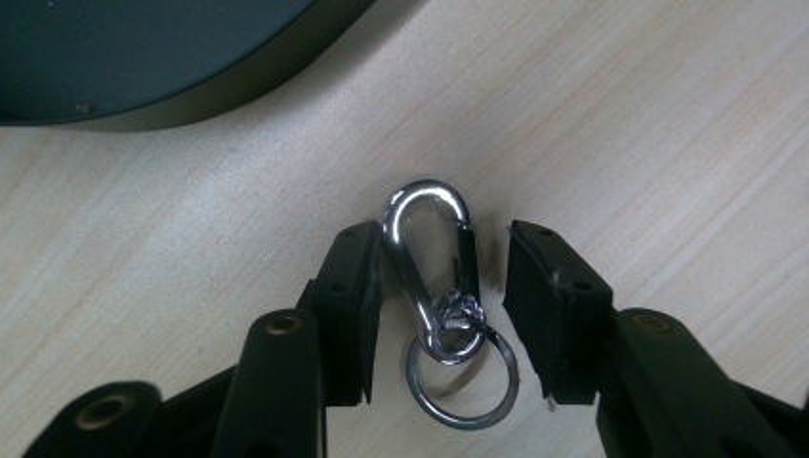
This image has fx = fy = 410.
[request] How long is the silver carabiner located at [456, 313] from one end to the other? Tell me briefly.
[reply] 4.4 centimeters, roughly.
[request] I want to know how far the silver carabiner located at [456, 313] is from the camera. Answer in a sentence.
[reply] It's about 9.3 centimeters away.
